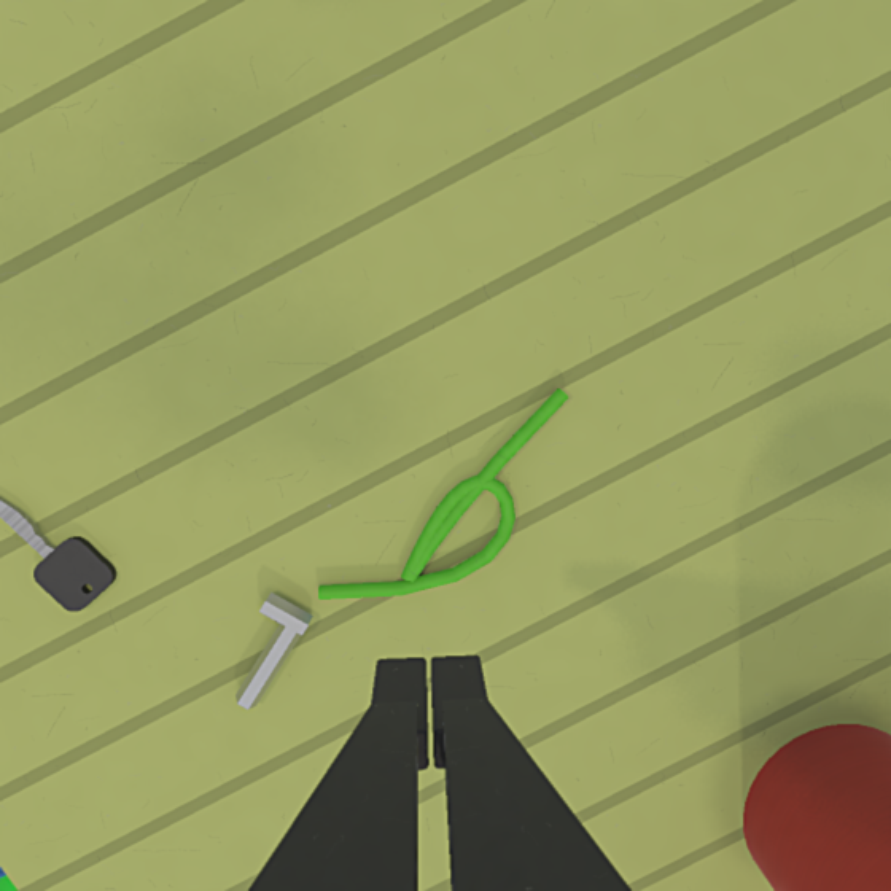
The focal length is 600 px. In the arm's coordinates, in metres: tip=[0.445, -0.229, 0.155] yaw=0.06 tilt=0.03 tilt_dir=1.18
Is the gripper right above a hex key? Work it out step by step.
Hex key: at (274, 649)
Going straight down, the gripper lands at: (421, 521)
Error right in the picture ≈ -0.059 m
Error up in the picture ≈ -0.048 m
Picture right, in the arm's axes = (cos(yaw), sin(yaw)) = (cos(0.06), sin(0.06)) = (0.998, 0.060)
Picture up, in the arm's axes = (-sin(yaw), cos(yaw)) = (-0.060, 0.998)
Move = error right × picture right + error up × picture up = -0.059 × (0.998, 0.060) + (-0.048) × (-0.060, 0.998) = (-0.056, -0.051) m
New position = tip + move = (0.445, -0.229) + (-0.056, -0.051) = (0.389, -0.280) m
Distance to move = √((-0.056)² + (-0.051)²) = 0.076 m
Lined up (within 0.02 m)? 0.076 ≥ 0.02, so no
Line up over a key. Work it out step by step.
Key: at (62, 562)
Going straight down, the gripper lands at: (421, 521)
Error right in the picture ≈ -0.138 m
Error up in the picture ≈ -0.010 m
Picture right, in the arm's axes = (cos(yaw), sin(yaw)) = (cos(0.06), sin(0.06)) = (0.998, 0.060)
Picture up, in the arm's axes = (-sin(yaw), cos(yaw)) = (-0.060, 0.998)
Move = error right × picture right + error up × picture up = -0.138 × (0.998, 0.060) + (-0.010) × (-0.060, 0.998) = (-0.137, -0.018) m
New position = tip + move = (0.445, -0.229) + (-0.137, -0.018) = (0.308, -0.247) m
Distance to move = √((-0.137)² + (-0.018)²) = 0.138 m
Lined up before moving (within 0.02 m)? 0.138 ≥ 0.02, so no
